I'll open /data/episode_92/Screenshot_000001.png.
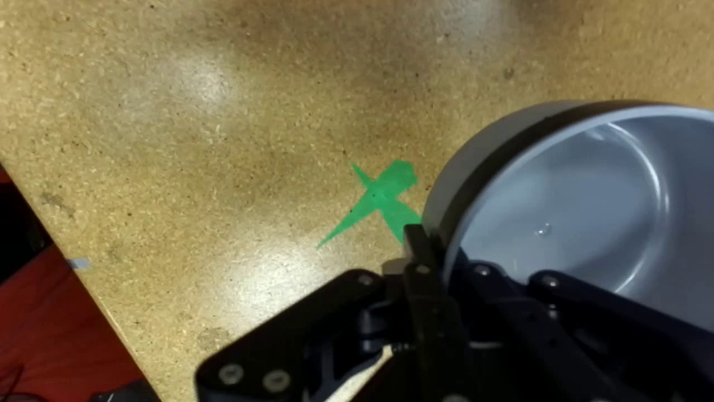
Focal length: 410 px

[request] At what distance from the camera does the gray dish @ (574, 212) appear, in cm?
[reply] Approximately 18.1 cm.
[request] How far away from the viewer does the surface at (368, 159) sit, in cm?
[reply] It's roughly 24.0 cm from the lens.
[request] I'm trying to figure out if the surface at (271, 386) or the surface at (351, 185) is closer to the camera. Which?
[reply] Should be the surface at (271, 386).
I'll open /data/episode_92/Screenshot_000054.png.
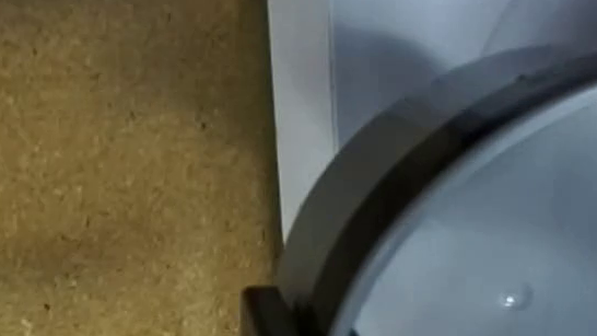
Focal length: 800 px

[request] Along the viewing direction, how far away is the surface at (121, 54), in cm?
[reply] The surface at (121, 54) sits about 26.7 cm away.
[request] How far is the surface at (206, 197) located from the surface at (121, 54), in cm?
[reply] My estimate is 6.2 cm.
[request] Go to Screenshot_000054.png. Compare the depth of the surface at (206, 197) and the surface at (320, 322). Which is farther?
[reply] The surface at (206, 197) is the farther one.
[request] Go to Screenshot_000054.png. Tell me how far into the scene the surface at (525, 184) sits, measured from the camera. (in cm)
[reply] It's 19.1 cm away.
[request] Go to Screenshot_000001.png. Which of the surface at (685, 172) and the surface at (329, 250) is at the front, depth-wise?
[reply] That would be the surface at (685, 172).
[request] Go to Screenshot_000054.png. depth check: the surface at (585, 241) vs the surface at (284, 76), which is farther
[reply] The surface at (284, 76) is farther.
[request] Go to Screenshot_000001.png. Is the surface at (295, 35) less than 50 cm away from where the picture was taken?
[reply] Yes.
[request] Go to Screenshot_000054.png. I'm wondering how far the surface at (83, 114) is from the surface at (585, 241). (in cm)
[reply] 15.3 cm or so.
